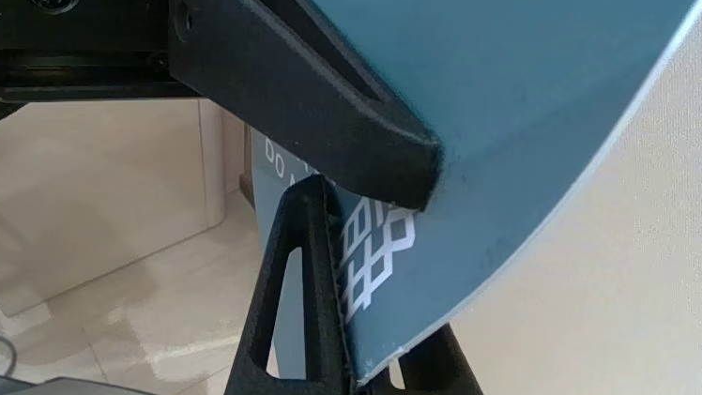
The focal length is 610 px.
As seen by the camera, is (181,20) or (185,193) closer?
(181,20)

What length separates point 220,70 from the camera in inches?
4.38

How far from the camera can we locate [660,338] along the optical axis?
418mm

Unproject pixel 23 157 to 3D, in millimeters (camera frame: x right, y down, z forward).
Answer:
(-441, -56, 770)

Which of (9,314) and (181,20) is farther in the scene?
(9,314)

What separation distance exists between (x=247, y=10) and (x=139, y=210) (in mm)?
949

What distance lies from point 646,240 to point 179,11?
1.175 feet

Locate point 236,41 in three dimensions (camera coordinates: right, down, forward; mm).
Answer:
(-20, -27, 105)

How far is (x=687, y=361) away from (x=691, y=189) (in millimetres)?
124

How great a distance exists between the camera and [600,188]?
405mm

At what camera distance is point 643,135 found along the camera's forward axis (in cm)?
36.7

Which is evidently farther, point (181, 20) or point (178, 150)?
point (178, 150)

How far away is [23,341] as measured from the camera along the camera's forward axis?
98.2cm

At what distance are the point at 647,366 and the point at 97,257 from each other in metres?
0.86

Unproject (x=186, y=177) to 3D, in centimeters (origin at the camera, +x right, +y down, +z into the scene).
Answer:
(-28.0, -3.3, 100.4)

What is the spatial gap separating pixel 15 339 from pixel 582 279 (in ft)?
3.08

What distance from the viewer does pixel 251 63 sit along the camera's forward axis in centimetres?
10.4

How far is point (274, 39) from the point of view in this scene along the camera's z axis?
0.10 meters

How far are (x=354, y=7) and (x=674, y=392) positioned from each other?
16.75 inches

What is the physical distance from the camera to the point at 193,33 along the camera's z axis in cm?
11.4

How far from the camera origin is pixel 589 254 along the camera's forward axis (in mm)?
436
